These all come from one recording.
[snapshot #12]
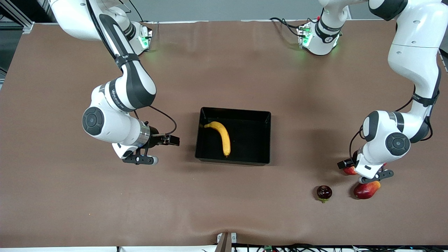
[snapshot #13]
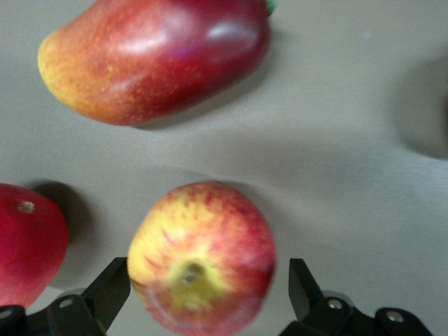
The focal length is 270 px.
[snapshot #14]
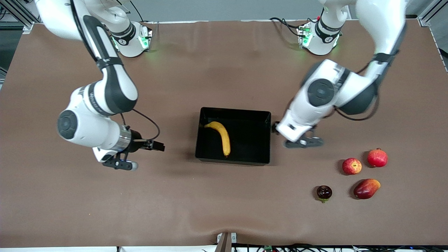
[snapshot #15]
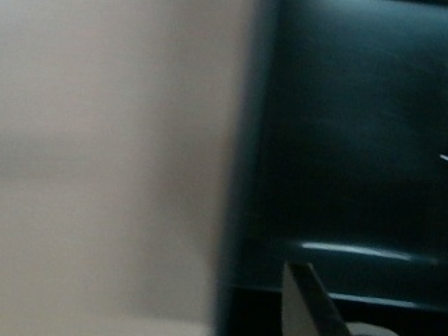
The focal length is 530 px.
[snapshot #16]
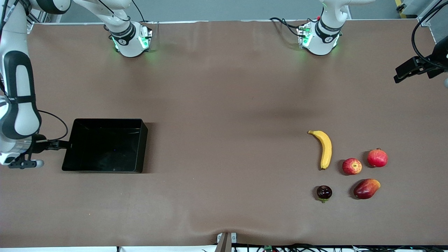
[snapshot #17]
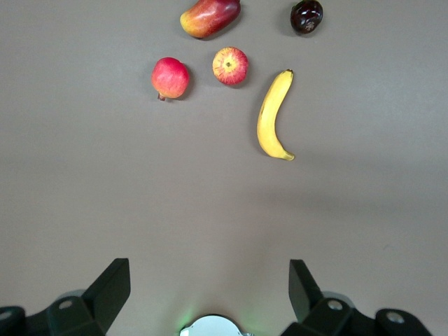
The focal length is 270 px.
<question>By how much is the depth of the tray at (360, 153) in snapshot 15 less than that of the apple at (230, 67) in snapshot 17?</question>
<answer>166 mm</answer>
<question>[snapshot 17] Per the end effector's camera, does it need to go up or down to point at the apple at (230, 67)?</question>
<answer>Up</answer>
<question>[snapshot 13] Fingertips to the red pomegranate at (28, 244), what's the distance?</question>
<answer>Roughly 99 mm</answer>
